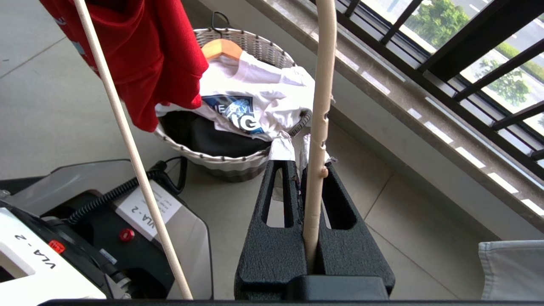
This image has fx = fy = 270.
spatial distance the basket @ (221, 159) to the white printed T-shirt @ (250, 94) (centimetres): 16.8
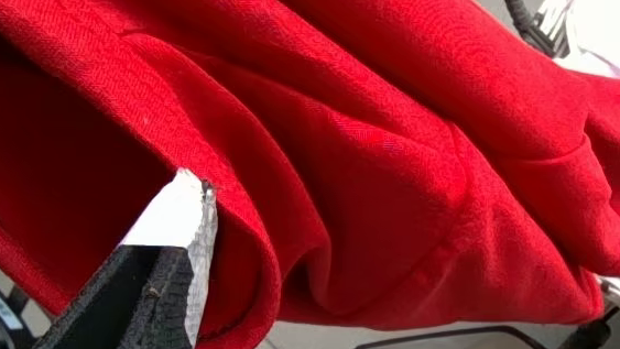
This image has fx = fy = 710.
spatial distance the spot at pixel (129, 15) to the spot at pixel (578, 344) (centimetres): 53.1
